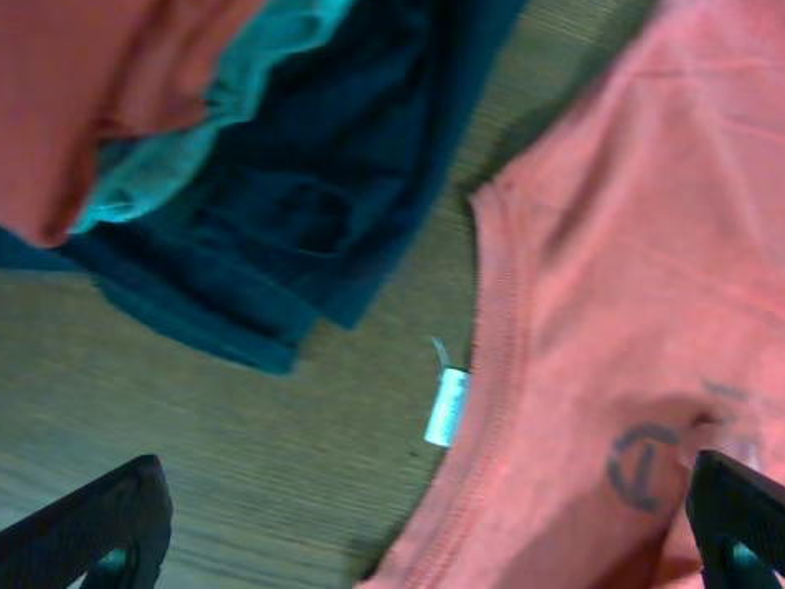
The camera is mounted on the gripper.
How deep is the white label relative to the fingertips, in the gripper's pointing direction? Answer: 11 centimeters
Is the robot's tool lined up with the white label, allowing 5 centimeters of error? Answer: No
